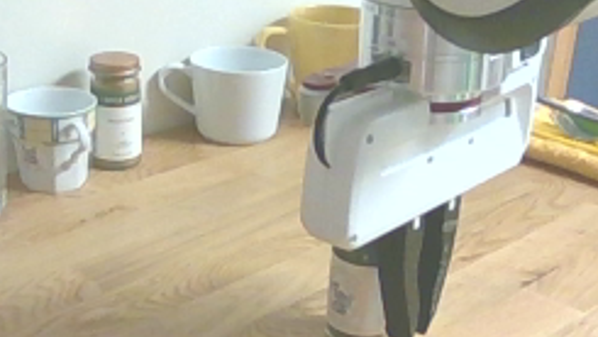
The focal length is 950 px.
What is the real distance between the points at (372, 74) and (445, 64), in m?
0.041
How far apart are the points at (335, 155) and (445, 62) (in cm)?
8.0
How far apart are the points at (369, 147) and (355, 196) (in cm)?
2.7
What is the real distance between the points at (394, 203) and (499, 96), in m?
0.119
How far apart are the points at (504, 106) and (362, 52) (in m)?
0.118
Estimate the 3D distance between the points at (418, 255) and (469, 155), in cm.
7.0
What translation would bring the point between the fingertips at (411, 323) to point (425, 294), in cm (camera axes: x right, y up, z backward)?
0.9, 2.0, 0.4
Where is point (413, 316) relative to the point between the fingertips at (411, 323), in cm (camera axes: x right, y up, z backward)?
-0.2, 0.7, 2.3
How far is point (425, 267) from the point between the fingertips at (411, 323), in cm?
4.1
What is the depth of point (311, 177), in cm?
52.3
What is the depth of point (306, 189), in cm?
52.7
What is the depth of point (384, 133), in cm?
51.6
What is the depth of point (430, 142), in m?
0.558
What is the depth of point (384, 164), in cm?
52.6
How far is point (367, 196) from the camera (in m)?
0.522
